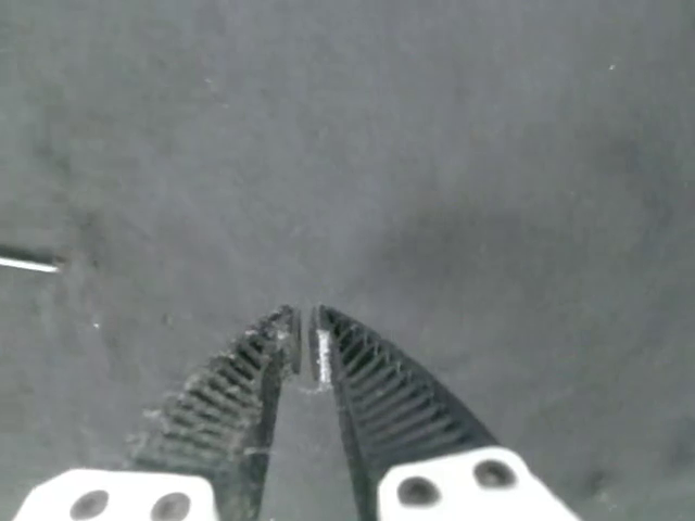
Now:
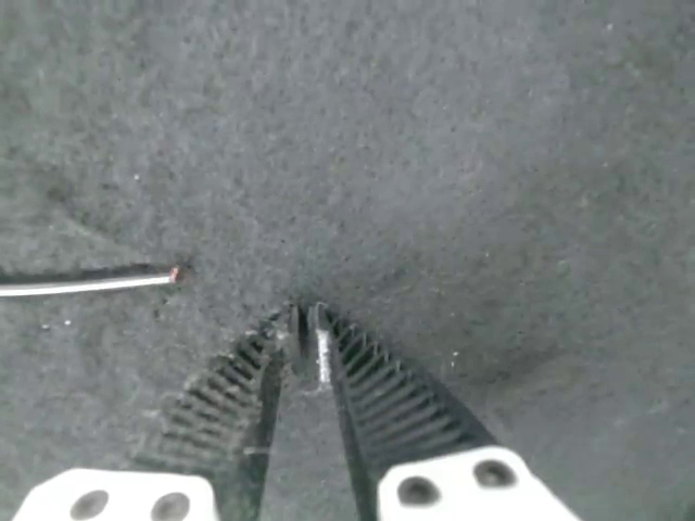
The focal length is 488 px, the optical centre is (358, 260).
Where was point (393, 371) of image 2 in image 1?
on the gripper
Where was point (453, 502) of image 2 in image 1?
on the gripper
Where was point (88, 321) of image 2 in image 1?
[117, 322]
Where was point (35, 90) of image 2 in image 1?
[83, 156]
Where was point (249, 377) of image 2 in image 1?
on the gripper
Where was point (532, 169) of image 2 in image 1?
[448, 212]
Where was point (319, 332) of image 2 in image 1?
moved
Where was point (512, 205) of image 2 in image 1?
[434, 238]
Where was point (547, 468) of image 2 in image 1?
hidden
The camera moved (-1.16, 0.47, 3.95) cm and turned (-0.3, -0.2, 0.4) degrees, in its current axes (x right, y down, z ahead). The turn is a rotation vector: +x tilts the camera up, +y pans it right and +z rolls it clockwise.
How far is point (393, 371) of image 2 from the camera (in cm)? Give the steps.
Match in image 1: it moves with the camera, so can't triangulate
Depth ≈ 10.2 cm
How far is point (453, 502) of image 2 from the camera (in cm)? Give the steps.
Match in image 1: it moves with the camera, so can't triangulate
Depth ≈ 7.2 cm
